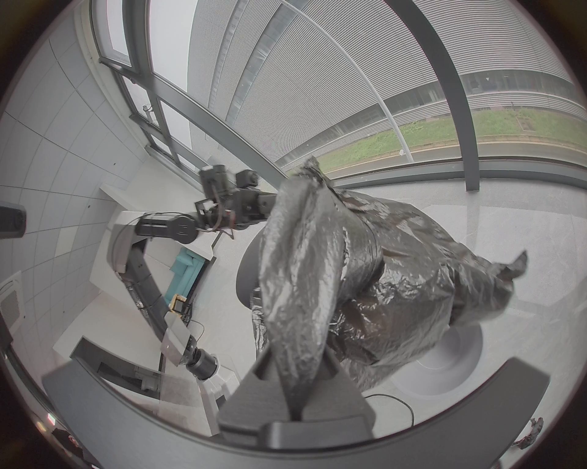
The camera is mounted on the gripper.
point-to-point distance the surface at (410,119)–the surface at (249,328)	63.8 inches
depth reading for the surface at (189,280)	117.8 inches
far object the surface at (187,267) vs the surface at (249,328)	the surface at (187,267)
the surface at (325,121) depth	29.7 inches
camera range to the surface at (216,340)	52.4 inches
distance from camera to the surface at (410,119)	19.7 inches
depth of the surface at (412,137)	22.5 inches
